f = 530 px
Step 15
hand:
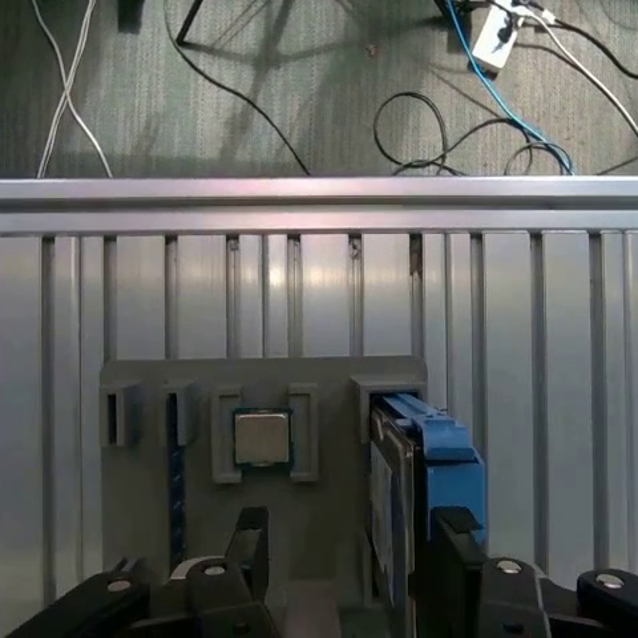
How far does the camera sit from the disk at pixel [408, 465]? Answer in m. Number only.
0.192
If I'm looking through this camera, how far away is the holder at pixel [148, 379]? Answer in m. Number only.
0.330
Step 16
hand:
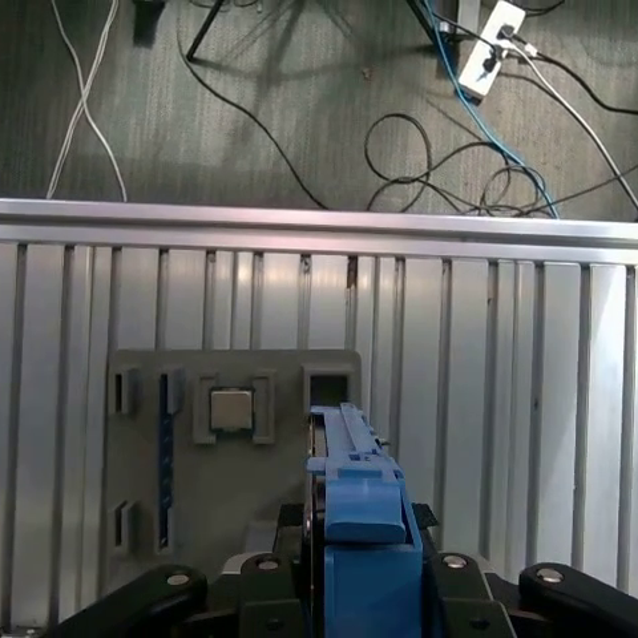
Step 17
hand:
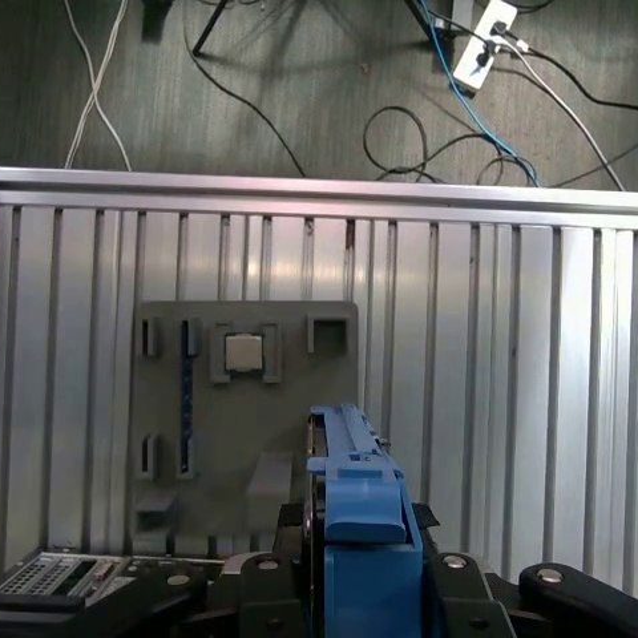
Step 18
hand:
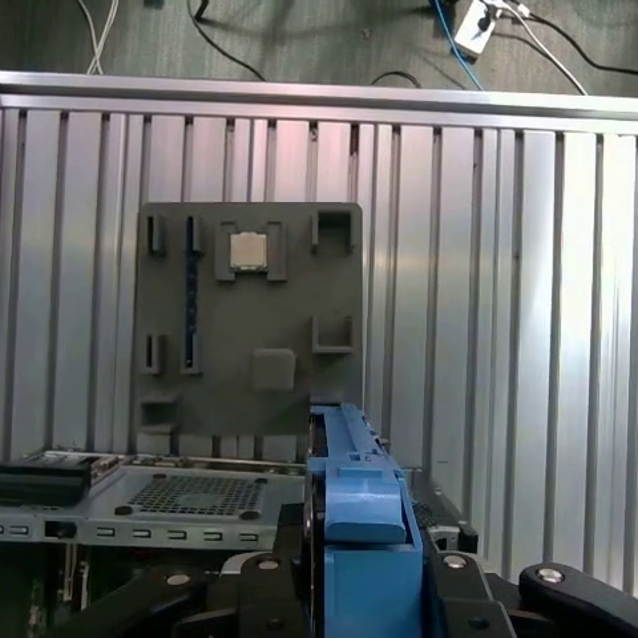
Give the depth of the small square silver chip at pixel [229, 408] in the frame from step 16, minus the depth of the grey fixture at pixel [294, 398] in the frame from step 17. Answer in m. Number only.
-0.068
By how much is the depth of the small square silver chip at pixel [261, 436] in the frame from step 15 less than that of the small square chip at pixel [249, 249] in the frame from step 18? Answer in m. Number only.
0.162
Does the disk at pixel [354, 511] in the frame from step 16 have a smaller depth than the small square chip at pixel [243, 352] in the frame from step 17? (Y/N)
Y
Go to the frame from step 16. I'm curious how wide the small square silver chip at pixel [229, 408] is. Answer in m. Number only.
0.034
